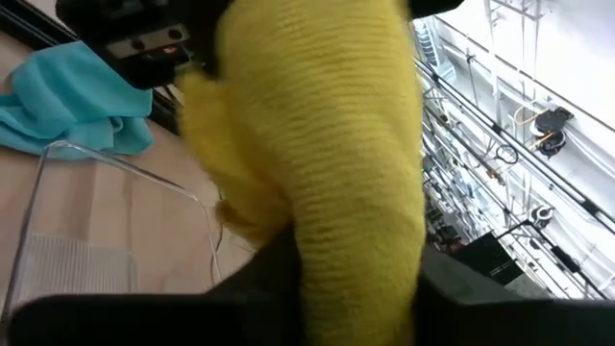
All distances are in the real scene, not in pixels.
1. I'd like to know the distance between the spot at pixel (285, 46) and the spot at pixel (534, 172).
~481.9 centimeters.
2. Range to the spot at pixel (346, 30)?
~7.0 centimeters.
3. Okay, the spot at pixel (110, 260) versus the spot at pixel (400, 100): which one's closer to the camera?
The spot at pixel (400, 100).
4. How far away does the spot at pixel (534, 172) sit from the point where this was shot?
~393.6 centimeters.
